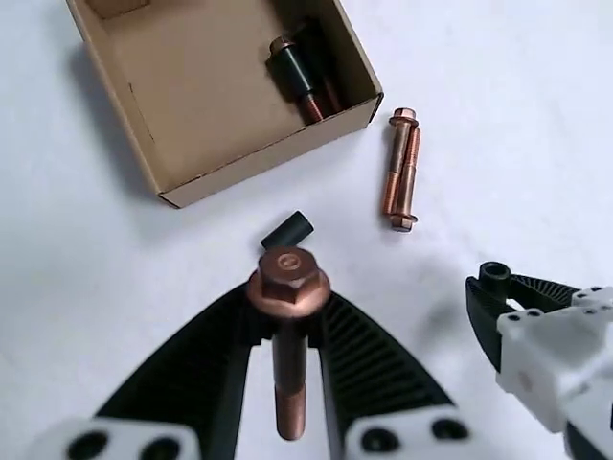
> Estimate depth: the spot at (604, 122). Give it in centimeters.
31.5 centimeters
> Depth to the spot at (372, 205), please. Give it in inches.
12.0 inches
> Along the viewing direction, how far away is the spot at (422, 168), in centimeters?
30.9 centimeters
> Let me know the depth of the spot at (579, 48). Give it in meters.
0.321 meters
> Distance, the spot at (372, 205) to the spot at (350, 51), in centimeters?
10.2 centimeters
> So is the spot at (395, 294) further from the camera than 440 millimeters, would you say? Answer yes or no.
No
